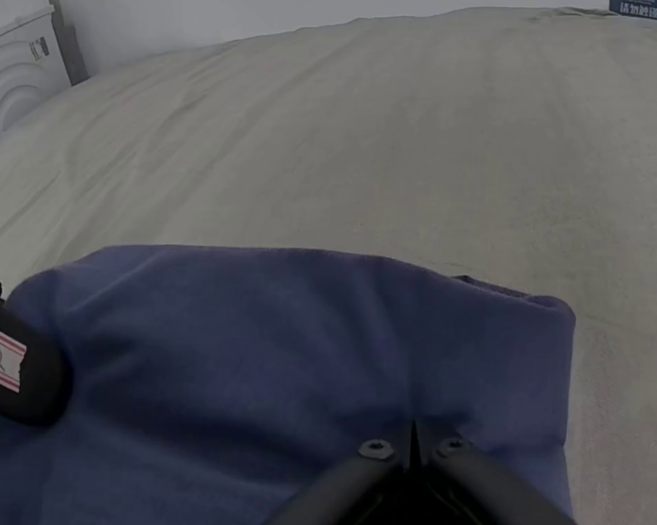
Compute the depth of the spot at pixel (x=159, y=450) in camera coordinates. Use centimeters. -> 12.9
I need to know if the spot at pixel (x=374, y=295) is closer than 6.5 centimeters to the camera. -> No
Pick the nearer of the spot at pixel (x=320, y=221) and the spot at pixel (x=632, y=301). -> spot at pixel (x=632, y=301)
